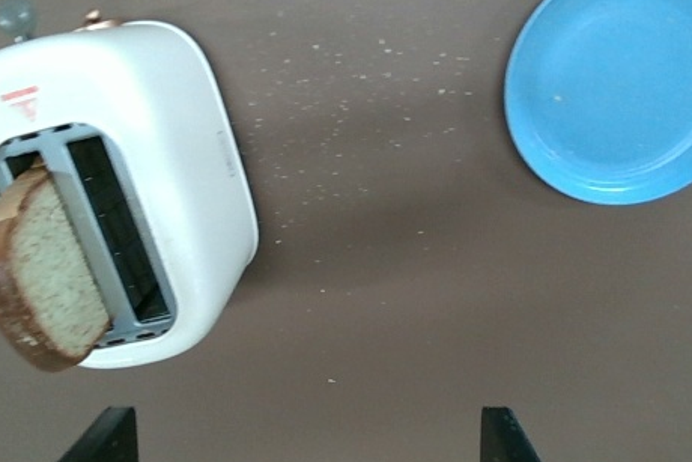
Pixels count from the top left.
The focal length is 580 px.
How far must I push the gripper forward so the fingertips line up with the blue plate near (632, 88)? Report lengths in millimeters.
approx. 323 millimeters
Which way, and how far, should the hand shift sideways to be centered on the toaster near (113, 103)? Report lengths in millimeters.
left: 128 millimeters
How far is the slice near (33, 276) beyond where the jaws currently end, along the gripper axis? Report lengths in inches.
approx. 6.1 inches
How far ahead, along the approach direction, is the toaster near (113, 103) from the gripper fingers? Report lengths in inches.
approx. 7.3 inches
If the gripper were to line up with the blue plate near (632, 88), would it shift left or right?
right
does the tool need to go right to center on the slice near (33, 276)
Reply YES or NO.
NO
